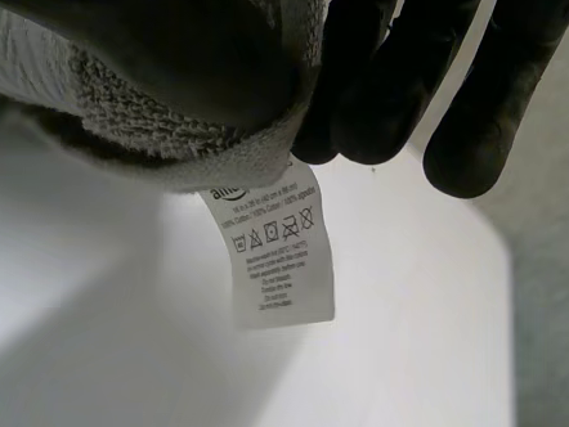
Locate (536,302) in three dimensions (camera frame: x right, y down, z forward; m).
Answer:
(0.350, 0.124, 0.694)

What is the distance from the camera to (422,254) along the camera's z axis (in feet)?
1.57

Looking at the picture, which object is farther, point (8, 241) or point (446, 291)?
point (446, 291)

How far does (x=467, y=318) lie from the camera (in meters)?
0.46

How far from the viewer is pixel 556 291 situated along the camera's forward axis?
2.222ft

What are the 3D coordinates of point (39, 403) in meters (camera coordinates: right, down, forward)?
(-0.089, 0.069, 0.189)

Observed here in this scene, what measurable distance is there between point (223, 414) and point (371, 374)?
0.12 m

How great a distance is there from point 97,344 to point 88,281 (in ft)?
0.10

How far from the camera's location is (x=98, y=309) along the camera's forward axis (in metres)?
0.23

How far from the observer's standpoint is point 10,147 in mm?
258

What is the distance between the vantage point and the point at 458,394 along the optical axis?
1.227ft

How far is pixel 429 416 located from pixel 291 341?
0.12 m

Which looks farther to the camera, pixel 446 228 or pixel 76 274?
pixel 446 228

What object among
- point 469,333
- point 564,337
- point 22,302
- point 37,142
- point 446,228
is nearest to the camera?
point 22,302

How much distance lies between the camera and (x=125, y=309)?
236 millimetres

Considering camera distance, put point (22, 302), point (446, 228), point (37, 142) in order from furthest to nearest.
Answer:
point (446, 228) → point (37, 142) → point (22, 302)

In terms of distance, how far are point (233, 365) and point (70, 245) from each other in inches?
3.86

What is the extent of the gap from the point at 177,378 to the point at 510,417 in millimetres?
305

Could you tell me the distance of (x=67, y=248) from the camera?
9.39 inches

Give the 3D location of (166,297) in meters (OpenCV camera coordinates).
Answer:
(-0.058, 0.042, 0.255)

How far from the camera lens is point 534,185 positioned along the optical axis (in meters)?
0.63

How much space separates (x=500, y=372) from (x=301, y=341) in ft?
0.78
